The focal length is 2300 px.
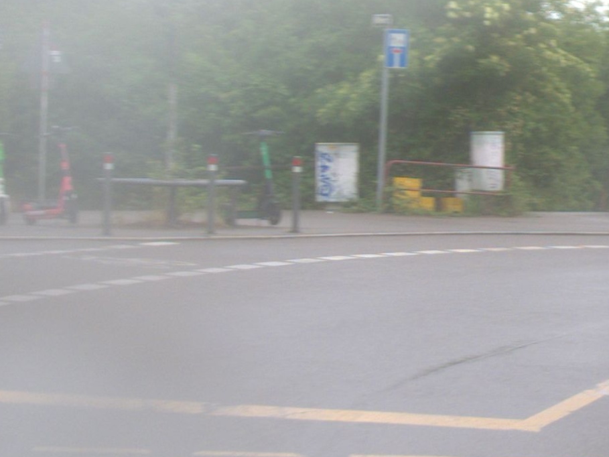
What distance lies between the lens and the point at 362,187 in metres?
39.7

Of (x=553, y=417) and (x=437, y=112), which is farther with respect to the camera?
(x=437, y=112)

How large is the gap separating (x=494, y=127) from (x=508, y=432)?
2791 cm

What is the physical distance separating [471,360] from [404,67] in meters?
21.9

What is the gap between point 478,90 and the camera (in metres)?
39.9

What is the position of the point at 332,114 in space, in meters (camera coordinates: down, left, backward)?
(-2.00, -0.49, -40.55)

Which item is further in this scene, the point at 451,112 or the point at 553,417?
the point at 451,112

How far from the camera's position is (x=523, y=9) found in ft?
127

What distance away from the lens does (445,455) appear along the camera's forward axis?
1104 centimetres

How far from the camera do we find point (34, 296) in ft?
60.3

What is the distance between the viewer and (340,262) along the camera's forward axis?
24269 mm

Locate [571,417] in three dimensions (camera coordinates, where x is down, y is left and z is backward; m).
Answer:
(1.07, -1.52, -13.15)

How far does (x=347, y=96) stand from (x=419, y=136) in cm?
151

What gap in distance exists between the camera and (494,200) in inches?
1505

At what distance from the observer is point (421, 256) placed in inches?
1013

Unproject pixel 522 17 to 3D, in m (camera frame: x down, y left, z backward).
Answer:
(-3.57, -3.73, -39.10)

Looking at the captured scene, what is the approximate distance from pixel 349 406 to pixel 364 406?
0.18 meters

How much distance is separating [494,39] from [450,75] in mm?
973

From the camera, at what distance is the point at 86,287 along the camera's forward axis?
1938 cm

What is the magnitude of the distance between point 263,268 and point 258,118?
1896 centimetres
